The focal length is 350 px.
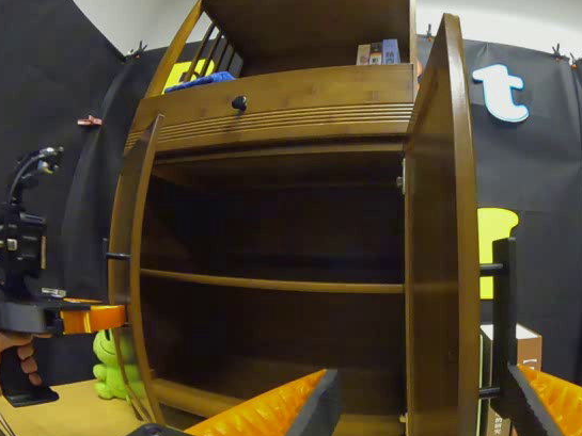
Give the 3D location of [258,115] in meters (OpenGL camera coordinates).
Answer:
(-0.063, 0.191, -0.557)

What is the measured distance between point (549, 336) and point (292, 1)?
143.6cm

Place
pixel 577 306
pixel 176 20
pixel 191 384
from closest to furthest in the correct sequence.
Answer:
pixel 191 384 → pixel 577 306 → pixel 176 20

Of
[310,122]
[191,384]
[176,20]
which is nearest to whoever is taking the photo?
[310,122]

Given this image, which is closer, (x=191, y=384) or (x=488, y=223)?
(x=191, y=384)

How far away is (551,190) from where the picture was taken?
35.26 inches

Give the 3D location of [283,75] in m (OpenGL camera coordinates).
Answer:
(-0.031, 0.284, -0.569)

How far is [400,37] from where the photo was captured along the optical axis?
0.86 m

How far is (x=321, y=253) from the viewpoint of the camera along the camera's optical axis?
837 mm

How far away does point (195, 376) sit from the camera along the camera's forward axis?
0.71 m

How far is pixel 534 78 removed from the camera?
0.98 metres

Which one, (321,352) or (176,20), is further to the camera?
(176,20)

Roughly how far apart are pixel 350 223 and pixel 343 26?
0.66 m

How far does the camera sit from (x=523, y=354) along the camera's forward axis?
398mm

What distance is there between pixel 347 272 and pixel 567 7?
8.284ft

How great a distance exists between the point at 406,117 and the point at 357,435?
1.875 feet

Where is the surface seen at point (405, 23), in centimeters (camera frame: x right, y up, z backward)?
(27.1, 63.6, -79.8)

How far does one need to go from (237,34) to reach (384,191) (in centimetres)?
74.3

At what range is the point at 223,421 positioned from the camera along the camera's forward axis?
0.329 ft

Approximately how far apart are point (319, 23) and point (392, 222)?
2.278 ft

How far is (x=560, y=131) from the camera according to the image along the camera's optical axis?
916mm

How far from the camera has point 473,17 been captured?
149.4 centimetres

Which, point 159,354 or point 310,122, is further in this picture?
point 159,354
